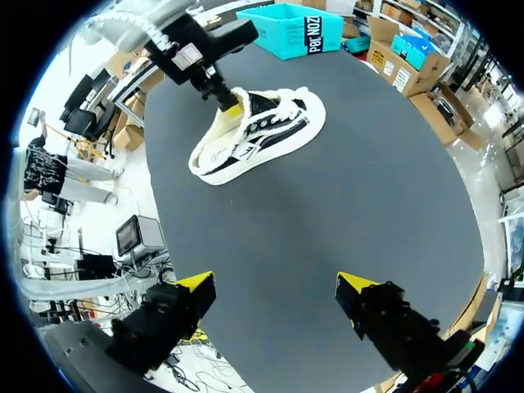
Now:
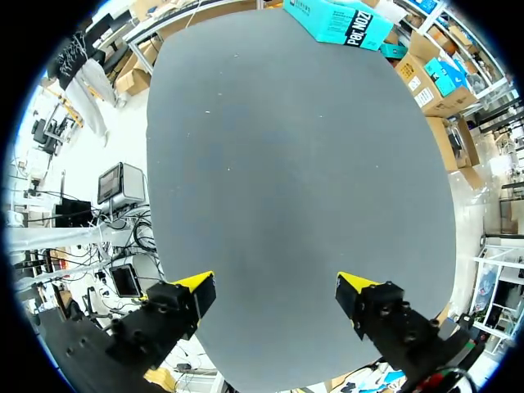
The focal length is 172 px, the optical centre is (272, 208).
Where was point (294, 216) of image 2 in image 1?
[302, 231]
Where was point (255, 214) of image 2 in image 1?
[264, 237]
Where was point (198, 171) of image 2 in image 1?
[205, 209]
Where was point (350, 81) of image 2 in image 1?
[324, 87]
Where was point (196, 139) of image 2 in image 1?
[197, 180]
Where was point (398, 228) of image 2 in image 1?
[410, 214]
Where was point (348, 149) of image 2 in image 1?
[339, 152]
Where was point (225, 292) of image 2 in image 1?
[252, 317]
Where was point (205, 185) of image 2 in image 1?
[213, 220]
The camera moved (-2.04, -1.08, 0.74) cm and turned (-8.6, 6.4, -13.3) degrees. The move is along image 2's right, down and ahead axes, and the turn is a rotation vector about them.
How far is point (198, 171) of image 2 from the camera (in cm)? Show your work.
Same point in image 1: (205, 209)
Lens distortion: too large to triangulate
Estimated depth ≈ 26.1 cm
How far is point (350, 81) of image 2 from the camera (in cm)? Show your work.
Same point in image 1: (324, 87)
Lens distortion: too large to triangulate
Estimated depth ≈ 28.0 cm
